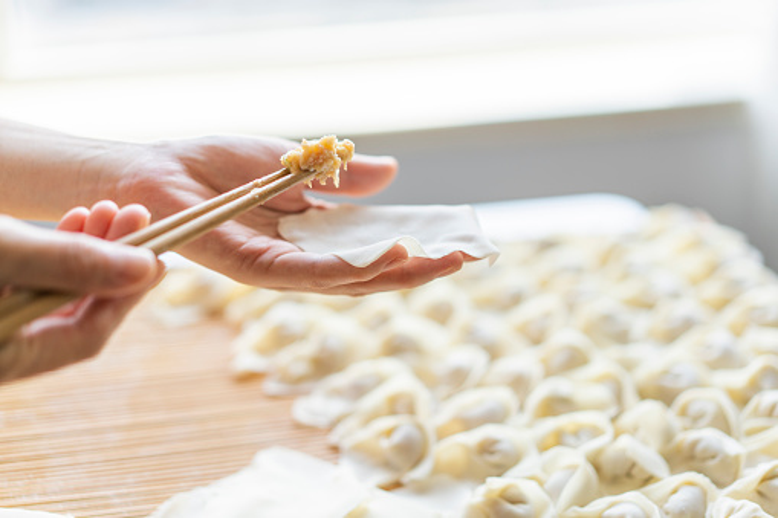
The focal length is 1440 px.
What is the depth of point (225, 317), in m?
0.757
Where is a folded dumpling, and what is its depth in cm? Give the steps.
Position in the image: (344, 391)
Endpoints: (295, 419), (399, 361)
Span in the image = √((399 - 295)² + (419 - 361)²) = 119 px
Actual span ≈ 5.4 cm
Distance from the camera = focal length × actual span / span in the image = 1440 × 5.4 / 119 = 65.3 cm
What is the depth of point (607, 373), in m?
0.637
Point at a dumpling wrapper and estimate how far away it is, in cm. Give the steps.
Position in the image: (389, 231)
Endpoints: (278, 229), (485, 236)
Span in the image = √((485 - 278)² + (236 - 229)²) = 207 px
Actual span ≈ 8.6 cm
Distance from the camera = focal length × actual span / span in the image = 1440 × 8.6 / 207 = 59.8 cm
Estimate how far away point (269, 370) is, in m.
0.687
